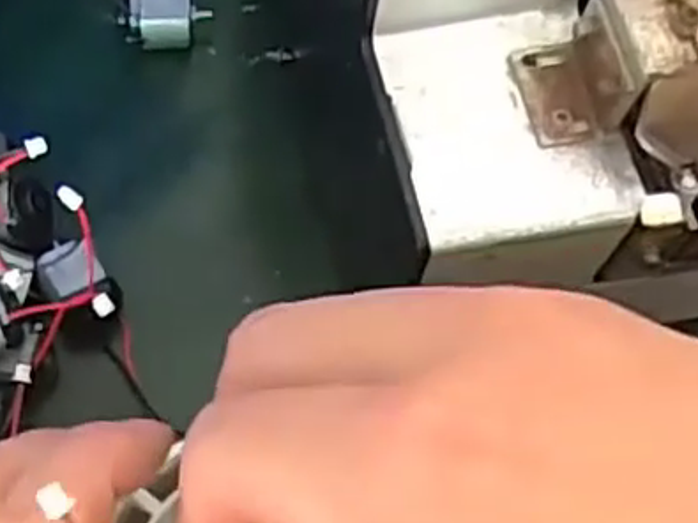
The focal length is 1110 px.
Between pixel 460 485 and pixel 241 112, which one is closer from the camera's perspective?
pixel 460 485

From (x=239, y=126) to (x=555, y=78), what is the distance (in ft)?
0.405

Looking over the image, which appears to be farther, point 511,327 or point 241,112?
point 241,112

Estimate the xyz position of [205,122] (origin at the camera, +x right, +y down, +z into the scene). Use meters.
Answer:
(-0.046, -0.044, 0.353)

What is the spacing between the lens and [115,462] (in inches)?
7.06

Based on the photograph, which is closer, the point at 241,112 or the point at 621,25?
the point at 621,25

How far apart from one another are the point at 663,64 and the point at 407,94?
5.3 centimetres

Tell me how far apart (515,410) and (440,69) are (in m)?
0.133

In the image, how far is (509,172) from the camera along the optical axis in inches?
9.83

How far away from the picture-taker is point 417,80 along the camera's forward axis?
255 mm

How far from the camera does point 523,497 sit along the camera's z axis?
0.441ft

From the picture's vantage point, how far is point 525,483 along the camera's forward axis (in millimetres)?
135

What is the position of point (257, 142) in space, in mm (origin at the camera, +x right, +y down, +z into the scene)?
(-29, -38, 350)

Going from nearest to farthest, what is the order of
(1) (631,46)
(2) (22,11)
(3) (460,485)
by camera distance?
(3) (460,485)
(1) (631,46)
(2) (22,11)

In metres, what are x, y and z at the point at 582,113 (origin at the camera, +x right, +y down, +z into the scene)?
(0.050, -0.032, 0.254)

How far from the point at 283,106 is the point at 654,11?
0.138 meters

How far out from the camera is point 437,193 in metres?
0.246

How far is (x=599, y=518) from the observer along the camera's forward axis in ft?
0.450

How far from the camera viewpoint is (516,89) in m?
0.257

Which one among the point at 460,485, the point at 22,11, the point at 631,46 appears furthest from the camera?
the point at 22,11

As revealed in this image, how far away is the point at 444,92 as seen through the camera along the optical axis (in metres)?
0.255

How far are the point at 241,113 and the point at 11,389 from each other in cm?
12.2
